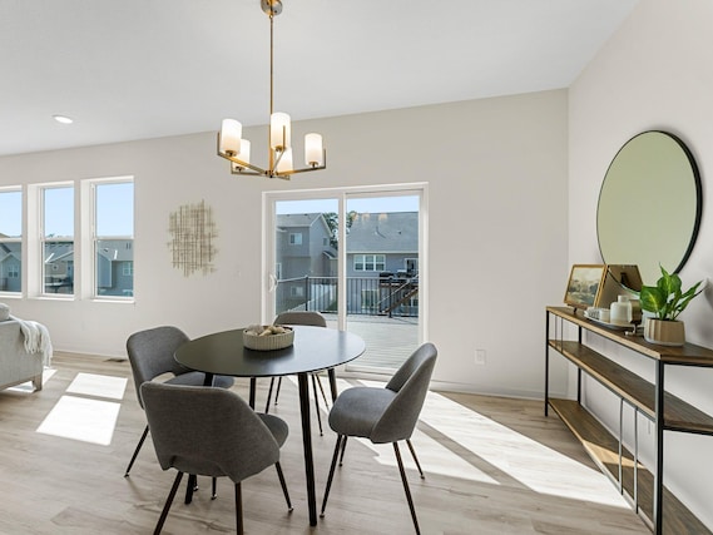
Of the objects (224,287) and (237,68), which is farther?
(224,287)

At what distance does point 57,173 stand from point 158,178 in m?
1.67

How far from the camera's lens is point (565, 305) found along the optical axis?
301cm

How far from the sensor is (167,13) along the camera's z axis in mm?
2103

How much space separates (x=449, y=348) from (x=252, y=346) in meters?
2.12

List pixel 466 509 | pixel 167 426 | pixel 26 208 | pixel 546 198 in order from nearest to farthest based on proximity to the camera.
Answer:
pixel 167 426, pixel 466 509, pixel 546 198, pixel 26 208

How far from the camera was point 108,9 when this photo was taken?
6.75ft

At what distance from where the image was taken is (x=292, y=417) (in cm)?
286

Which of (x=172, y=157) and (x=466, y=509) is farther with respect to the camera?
(x=172, y=157)

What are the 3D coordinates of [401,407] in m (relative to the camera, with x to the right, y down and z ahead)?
(0.20, 0.62, 1.62)

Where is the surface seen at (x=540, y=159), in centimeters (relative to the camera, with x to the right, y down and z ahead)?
(160, -94, 326)

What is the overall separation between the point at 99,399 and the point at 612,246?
4192 mm

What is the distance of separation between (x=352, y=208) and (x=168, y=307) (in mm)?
2523

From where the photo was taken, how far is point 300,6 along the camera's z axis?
207cm

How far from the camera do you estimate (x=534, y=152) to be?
3266 millimetres

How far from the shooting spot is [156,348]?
222 centimetres

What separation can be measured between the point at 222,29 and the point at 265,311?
2.66 m

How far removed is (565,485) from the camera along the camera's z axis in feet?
6.77

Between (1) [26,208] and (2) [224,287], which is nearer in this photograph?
(2) [224,287]

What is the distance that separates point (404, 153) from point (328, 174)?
0.79 meters

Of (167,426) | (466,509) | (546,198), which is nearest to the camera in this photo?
(167,426)

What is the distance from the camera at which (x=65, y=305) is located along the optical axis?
15.5 ft

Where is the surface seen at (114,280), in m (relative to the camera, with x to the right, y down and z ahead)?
(-3.23, 0.17, 4.72)
